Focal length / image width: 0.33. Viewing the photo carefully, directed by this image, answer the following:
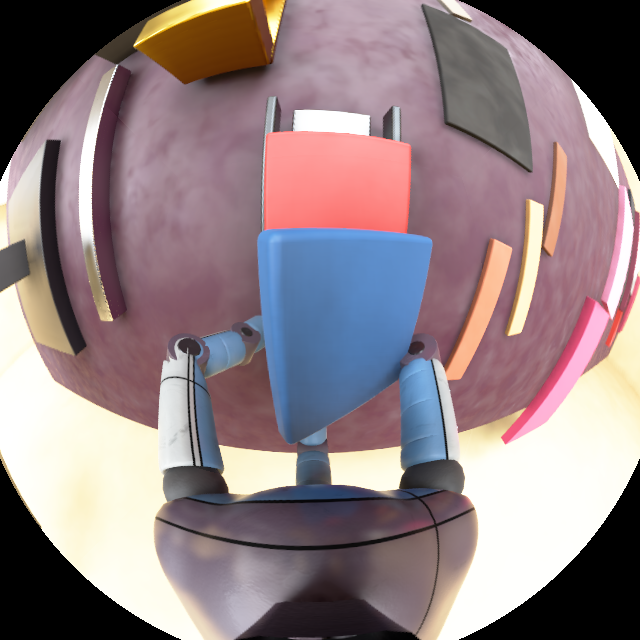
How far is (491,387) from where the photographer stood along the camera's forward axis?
0.236 m

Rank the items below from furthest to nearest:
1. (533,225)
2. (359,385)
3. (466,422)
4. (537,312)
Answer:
(466,422), (537,312), (533,225), (359,385)

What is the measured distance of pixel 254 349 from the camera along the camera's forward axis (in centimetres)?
10.0

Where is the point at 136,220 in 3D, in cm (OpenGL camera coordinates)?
(-16.1, 8.7, -11.9)

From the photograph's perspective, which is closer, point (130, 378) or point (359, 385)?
point (359, 385)

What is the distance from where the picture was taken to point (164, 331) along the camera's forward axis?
171mm

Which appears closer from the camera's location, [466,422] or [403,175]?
[403,175]

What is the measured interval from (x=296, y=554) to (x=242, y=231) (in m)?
0.162

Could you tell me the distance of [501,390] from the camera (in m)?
0.245

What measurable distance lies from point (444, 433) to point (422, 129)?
18.9 centimetres

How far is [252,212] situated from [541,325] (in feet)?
1.287

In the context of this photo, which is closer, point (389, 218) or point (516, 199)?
point (389, 218)

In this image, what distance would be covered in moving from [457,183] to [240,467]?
64.9cm

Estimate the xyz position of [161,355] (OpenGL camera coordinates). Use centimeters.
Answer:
(-17.6, -3.9, -18.5)

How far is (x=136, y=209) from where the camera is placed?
0.115 meters

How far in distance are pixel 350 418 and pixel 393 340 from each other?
0.674ft

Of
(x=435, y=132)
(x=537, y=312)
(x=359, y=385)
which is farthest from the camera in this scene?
(x=537, y=312)

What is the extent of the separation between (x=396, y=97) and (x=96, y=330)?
0.410m

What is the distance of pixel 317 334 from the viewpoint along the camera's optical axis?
4.3 cm

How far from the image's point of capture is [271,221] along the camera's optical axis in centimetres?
7.5

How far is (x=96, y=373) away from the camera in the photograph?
0.205 meters

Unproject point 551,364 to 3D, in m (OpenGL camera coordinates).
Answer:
(0.487, -0.094, -0.239)

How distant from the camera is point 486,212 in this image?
12.7 cm
